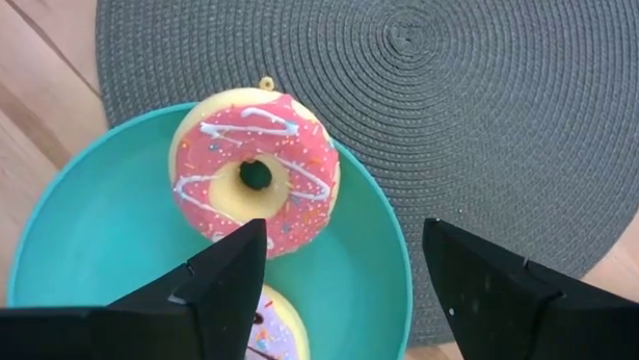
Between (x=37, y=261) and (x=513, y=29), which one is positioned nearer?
(x=37, y=261)

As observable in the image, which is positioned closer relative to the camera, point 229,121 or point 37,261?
point 229,121

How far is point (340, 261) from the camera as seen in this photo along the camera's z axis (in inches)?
7.88

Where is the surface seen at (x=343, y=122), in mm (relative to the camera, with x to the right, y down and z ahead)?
(15, -36, 211)

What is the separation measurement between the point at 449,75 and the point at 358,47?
6.3cm

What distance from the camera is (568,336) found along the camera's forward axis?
56mm

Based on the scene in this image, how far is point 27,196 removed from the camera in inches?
7.43

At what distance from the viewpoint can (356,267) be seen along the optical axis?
0.649ft

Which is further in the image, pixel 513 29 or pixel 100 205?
pixel 513 29

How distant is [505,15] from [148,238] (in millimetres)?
269

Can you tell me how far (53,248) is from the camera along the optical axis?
0.174 metres

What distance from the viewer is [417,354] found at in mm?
208

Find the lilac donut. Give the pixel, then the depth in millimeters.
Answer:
(275, 327), 165 millimeters

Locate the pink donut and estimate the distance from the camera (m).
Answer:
[254, 172], 0.170 m

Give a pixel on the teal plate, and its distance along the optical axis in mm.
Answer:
(74,253), 180 mm

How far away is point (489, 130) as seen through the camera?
22.4 cm

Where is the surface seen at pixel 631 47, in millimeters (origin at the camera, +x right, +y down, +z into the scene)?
(224, -95, 240)

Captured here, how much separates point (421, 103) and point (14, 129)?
241mm

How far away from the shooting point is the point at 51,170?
191 mm

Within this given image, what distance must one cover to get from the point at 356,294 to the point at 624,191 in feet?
0.678
